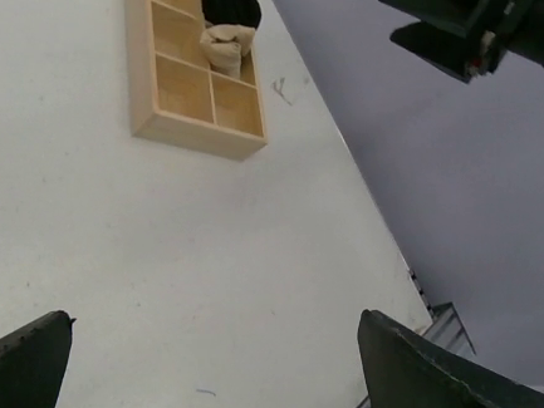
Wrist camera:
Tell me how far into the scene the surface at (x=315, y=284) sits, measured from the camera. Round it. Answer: 66 cm
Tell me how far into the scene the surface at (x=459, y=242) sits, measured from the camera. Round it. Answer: 81 cm
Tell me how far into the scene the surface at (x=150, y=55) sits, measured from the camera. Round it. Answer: 55 cm
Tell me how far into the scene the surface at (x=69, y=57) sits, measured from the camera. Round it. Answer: 53 cm
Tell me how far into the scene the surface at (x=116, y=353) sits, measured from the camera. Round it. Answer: 45 cm
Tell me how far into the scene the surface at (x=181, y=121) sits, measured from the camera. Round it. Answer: 54 cm
